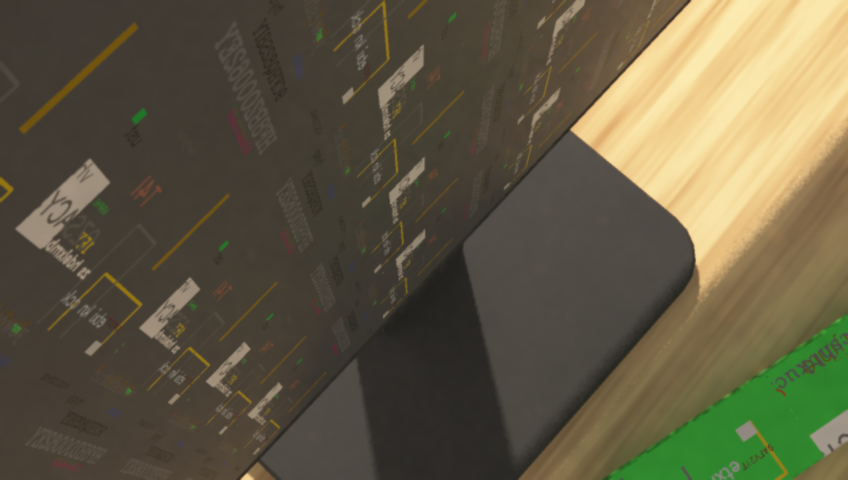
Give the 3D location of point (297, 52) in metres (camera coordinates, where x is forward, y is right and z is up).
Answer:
(0.194, -0.022, 0.033)

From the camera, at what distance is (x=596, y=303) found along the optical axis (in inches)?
20.84

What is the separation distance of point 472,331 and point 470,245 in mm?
42

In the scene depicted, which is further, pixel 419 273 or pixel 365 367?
pixel 365 367

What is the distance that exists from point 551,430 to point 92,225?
14.33 inches

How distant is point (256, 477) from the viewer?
51.7 centimetres

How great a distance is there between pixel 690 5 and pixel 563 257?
0.513ft

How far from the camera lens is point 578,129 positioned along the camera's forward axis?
0.564m

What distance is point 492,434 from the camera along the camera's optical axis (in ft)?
1.682

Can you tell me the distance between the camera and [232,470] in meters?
0.409

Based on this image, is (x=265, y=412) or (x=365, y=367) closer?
(x=265, y=412)

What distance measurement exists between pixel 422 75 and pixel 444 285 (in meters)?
0.279

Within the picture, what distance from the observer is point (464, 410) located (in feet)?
1.692

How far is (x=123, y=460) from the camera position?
0.939ft

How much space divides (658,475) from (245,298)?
0.267 meters

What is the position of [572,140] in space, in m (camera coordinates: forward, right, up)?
(0.552, 0.073, 0.049)

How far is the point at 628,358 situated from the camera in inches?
20.95

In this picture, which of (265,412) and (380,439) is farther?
(380,439)

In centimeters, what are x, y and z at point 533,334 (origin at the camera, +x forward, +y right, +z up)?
(52.5, 5.1, -4.4)

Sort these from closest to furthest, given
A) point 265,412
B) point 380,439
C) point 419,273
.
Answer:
point 265,412 < point 419,273 < point 380,439

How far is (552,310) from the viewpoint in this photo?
1.734ft

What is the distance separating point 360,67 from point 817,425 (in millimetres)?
340

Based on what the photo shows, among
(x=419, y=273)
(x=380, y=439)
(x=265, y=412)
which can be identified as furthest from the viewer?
(x=380, y=439)
